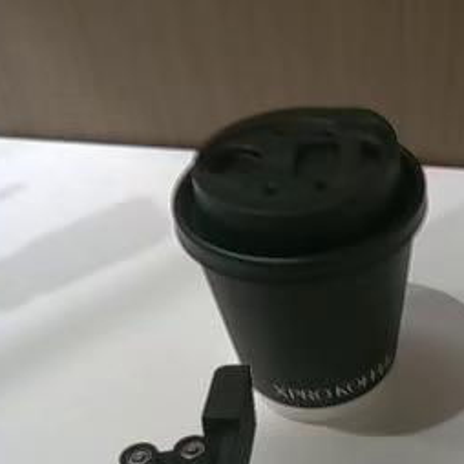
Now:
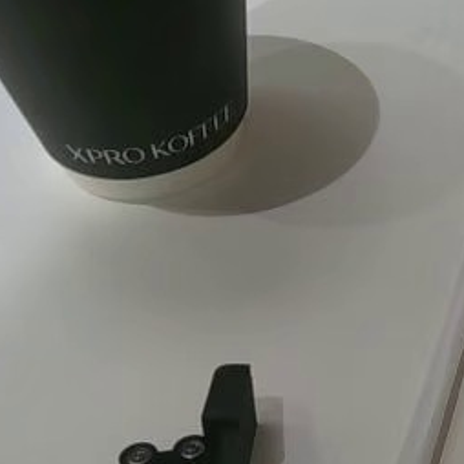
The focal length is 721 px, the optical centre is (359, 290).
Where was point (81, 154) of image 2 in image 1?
[284, 391]
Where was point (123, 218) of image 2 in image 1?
[307, 434]
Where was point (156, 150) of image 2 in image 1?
[338, 391]
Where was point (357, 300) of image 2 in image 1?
out of view
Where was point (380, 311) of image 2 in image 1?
out of view
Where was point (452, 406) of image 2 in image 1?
out of view
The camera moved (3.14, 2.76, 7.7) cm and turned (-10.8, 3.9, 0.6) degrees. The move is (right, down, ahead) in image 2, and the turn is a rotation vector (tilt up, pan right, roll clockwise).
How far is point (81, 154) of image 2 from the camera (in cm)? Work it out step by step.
Match in image 1: (284, 391)
Lens distortion: small
With the camera's turn undone = (284, 391) rotated by (10.8, -3.9, -0.6) degrees = (235, 256)
Disparity in x = 235 − 81 = 154 px
Pixels from centre = 235 − 359 = -124 px
Depth = (focal length × move right − pixels from centre × move ahead) ÷ disparity = (721 × 3.14 − (-124) × 7.7) ÷ 154 = (2263.94 − (-954.8)) ÷ 154 = 3218.74 ÷ 154 = 20.9 cm
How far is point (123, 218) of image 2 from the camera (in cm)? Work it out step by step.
Match in image 1: (307, 434)
Lens distortion: small
With the camera's turn undone = (307, 434) rotated by (10.8, -3.9, -0.6) degrees = (260, 297)
Disparity in x = 260 − 123 = 137 px
Pixels from centre = 260 − 359 = -99 px
Depth = (focal length × move right − pixels from centre × move ahead) ÷ disparity = (721 × 3.14 − (-99) × 7.7) ÷ 137 = (2263.94 − (-762.3)) ÷ 137 = 3026.24 ÷ 137 = 22.1 cm
